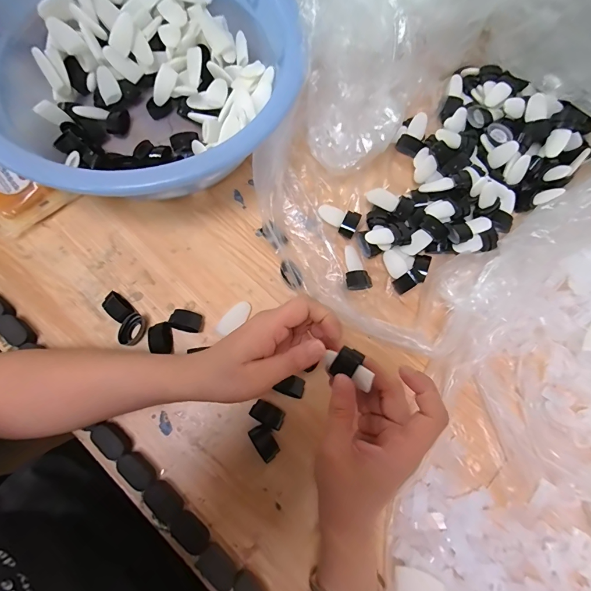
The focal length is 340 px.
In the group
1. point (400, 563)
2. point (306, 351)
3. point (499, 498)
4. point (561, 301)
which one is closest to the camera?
point (306, 351)

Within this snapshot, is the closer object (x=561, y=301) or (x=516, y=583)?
(x=516, y=583)

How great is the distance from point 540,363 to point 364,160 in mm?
298

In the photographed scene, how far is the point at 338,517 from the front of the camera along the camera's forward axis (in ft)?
0.752

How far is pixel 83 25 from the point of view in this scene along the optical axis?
15.91 inches

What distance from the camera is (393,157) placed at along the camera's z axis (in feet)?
1.458

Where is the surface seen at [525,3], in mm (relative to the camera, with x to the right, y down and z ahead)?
(268, -341, 396)

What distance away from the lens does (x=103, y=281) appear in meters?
0.380

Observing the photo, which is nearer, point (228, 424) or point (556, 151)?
point (228, 424)

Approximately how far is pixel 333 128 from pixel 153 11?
272 millimetres

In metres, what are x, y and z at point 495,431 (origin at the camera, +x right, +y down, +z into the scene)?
(0.210, 0.143, 0.357)

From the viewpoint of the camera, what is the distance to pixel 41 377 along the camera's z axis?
0.895ft

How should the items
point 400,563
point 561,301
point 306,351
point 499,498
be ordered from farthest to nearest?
point 561,301 > point 499,498 > point 400,563 > point 306,351

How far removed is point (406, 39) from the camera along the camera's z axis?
35.5cm

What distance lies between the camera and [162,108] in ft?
1.428

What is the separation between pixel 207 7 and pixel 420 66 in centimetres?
28.0

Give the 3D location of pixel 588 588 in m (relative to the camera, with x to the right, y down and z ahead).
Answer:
(0.279, 0.279, 0.324)

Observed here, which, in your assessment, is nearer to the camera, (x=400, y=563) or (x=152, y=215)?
(x=400, y=563)

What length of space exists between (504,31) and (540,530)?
0.558m

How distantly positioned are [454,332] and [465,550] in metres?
0.202

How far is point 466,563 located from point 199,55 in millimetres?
616

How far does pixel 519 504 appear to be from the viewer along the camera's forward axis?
342 millimetres

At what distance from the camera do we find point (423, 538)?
318 millimetres
